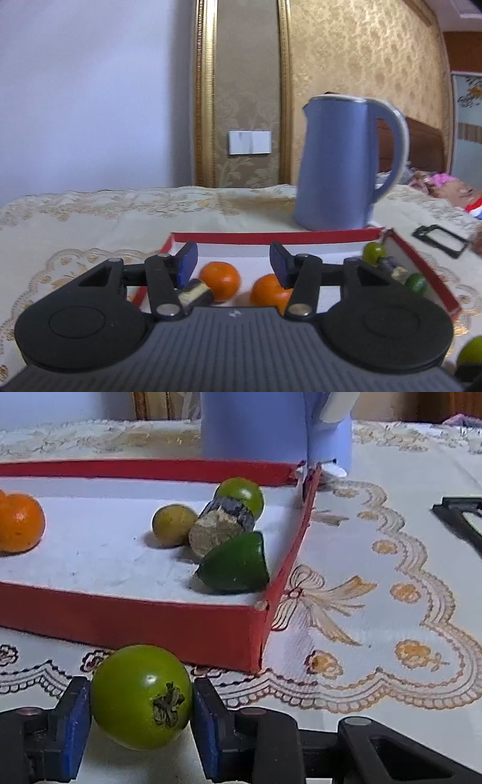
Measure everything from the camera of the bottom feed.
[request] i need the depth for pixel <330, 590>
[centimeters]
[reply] 27.2 centimeters
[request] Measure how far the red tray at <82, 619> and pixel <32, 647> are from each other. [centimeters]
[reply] 3.9 centimeters
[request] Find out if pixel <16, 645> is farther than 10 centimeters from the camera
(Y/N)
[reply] Y
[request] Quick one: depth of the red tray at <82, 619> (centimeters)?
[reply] 21.3 centimeters
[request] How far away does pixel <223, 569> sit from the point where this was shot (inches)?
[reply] 10.1 inches
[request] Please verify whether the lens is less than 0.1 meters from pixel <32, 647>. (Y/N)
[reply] N
